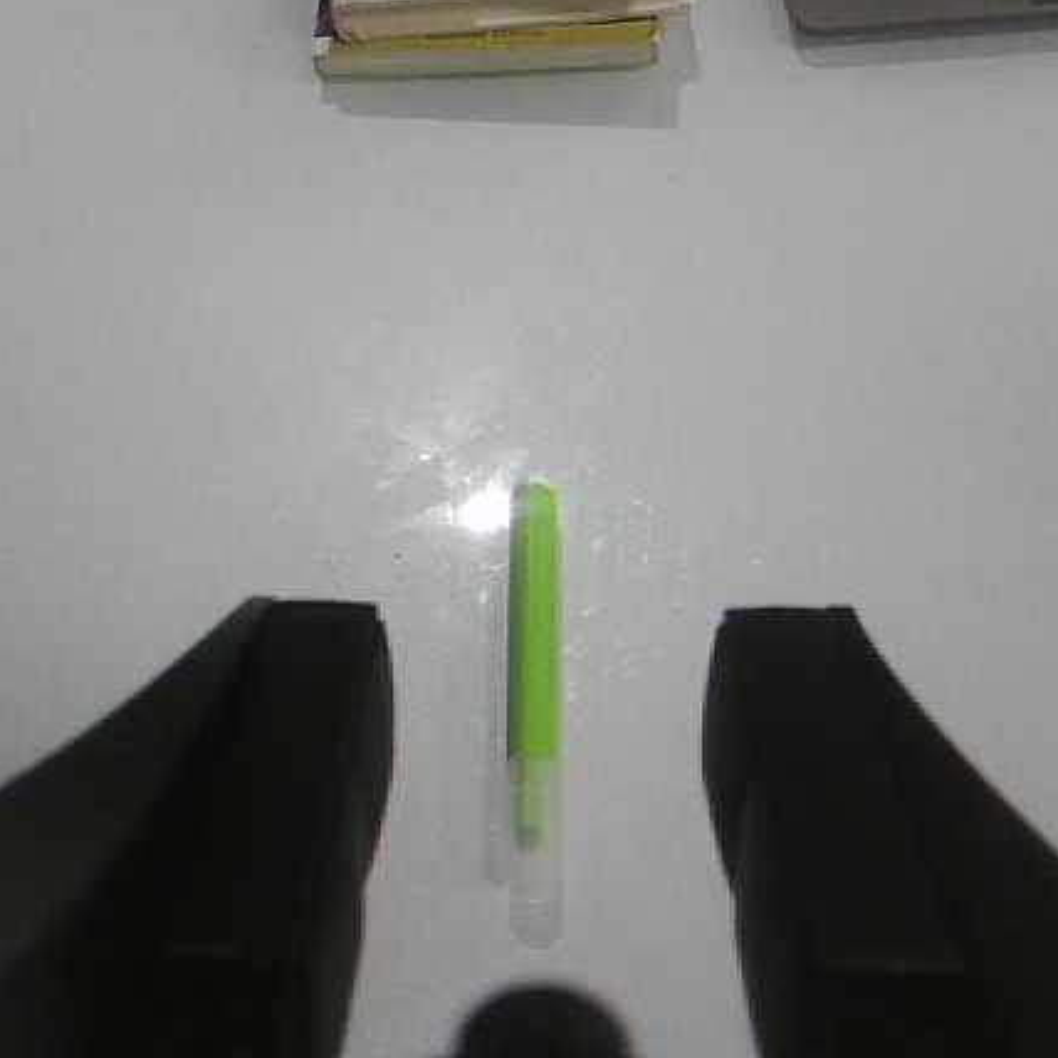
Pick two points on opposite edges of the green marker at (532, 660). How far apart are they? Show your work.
Physical size ≈ 14.1 cm
Edges: (531, 483), (535, 945)
Size in pixels = √((535 - 531)² + (945 - 483)²) = 462 px
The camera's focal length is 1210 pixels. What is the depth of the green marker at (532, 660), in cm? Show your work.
Distance = focal length · physical size / size in pixels = 1210 · 14.1 / 462 = 36.9 cm
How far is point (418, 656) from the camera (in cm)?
39.1
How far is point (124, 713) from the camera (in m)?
0.092
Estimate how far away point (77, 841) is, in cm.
7.6
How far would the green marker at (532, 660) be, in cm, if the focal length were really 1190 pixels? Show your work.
Distance = focal length · physical size / size in pixels = 1190 · 14.1 / 462 = 36.3 cm
